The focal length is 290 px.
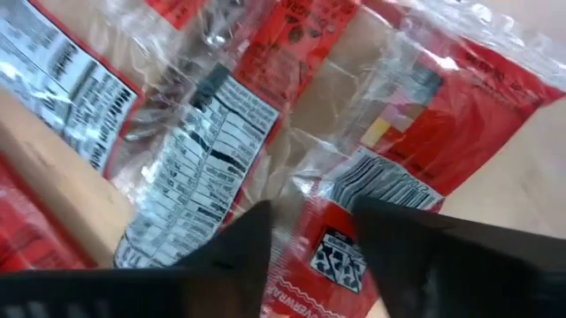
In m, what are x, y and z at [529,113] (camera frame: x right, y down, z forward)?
(0.084, -0.017, 0.097)

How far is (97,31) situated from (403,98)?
0.373 ft

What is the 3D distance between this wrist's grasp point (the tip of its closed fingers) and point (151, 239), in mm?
65

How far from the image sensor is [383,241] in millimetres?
78

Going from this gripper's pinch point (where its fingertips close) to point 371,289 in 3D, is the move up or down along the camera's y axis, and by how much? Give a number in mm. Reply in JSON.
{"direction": "down", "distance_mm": 29}

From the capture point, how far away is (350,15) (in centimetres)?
9.6

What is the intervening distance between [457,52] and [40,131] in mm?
156

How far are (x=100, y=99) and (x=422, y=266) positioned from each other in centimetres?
11.7

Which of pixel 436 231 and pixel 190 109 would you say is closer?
pixel 436 231

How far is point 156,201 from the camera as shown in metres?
0.111

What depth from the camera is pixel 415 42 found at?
0.096 m

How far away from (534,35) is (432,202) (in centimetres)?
6.4

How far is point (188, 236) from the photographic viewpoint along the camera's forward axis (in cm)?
11.2

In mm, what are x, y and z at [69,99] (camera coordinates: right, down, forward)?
(-82, -24, 108)

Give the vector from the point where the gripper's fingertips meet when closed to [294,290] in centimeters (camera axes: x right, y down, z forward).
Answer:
(-0.7, 3.0, 0.0)

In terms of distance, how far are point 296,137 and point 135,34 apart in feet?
0.232

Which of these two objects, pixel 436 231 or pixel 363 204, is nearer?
pixel 436 231

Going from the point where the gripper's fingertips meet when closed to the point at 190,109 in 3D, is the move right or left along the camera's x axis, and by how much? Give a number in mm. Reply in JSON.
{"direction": "left", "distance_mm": 45}

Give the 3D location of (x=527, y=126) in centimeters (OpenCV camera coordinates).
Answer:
(8.4, -1.2, 9.9)

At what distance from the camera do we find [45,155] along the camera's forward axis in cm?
11.1

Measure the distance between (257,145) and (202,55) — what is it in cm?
3.8

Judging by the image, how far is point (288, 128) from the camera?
10.3 centimetres

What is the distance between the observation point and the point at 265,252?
0.084 meters

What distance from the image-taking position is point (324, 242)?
0.107m
